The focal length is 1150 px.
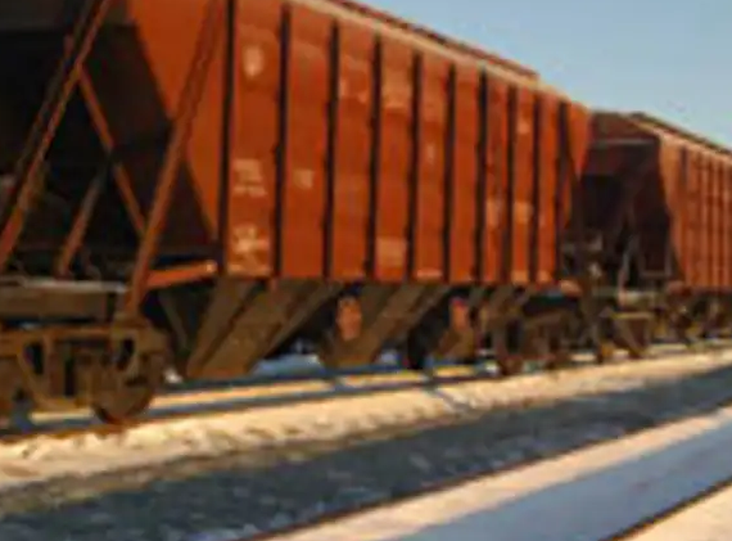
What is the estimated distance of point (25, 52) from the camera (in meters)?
10.6

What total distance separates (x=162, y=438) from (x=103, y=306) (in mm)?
1270

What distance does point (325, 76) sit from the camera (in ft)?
40.3

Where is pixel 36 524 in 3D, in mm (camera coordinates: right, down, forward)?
(-1959, 1512, 6815)

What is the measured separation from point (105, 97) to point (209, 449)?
3.35 meters

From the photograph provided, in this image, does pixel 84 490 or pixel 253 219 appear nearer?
pixel 84 490

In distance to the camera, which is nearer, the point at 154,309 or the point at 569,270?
the point at 154,309

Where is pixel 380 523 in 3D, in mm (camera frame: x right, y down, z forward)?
(88, 1538, 7046)

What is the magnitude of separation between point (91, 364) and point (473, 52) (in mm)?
8553

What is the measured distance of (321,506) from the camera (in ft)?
25.4

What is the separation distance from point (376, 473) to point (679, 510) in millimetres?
2609

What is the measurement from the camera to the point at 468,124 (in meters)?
14.9

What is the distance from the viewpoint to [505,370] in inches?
679

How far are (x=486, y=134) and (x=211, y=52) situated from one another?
5.62 m

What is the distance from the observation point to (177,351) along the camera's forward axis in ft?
37.9

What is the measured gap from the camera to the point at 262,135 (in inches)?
450

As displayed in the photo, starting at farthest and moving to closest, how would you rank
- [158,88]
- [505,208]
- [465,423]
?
1. [505,208]
2. [465,423]
3. [158,88]

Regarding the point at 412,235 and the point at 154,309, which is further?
the point at 412,235

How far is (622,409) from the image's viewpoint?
14.3 m

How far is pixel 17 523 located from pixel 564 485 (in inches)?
157

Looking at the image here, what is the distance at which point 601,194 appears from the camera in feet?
70.9

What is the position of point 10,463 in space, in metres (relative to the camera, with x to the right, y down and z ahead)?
(-2.67, 1.45, 8.59)

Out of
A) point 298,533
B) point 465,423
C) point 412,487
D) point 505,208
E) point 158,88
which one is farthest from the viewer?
point 505,208
